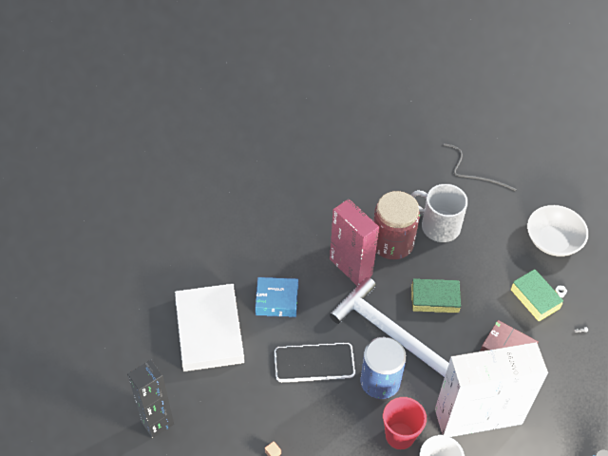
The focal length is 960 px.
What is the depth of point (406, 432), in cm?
172.7
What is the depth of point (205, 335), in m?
1.805
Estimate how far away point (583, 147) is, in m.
2.124
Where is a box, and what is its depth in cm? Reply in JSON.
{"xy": [353, 241], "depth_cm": 180.8}
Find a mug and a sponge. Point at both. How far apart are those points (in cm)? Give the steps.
Mug: at (444, 204), depth ≈ 199.6 cm
Sponge: at (537, 294), depth ≈ 186.8 cm
Offset across the image ≈ 24.2 cm
Depth offset = 199.6 − 186.8 = 12.8 cm
Distance = √(offset across the image² + depth offset²) = √(24.2² + 12.8²) = 27.4 cm
